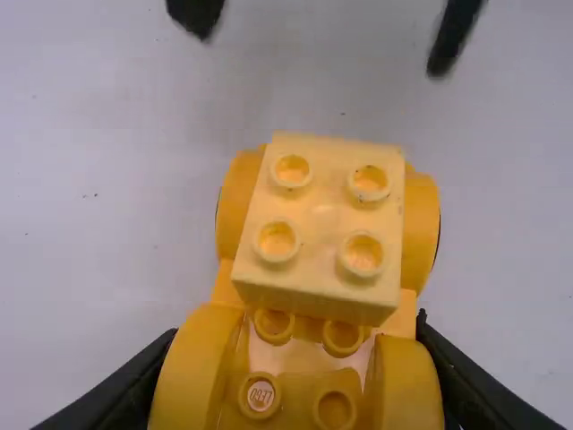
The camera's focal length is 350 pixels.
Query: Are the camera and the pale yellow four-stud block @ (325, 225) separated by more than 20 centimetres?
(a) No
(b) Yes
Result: a
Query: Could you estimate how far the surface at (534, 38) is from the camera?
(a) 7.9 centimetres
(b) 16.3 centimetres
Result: b
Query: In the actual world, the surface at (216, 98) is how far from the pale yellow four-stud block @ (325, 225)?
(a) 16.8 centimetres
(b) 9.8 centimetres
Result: b
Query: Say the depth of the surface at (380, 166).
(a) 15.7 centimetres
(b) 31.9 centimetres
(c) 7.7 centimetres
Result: c
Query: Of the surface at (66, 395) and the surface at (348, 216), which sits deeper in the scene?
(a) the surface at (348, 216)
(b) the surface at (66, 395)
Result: b
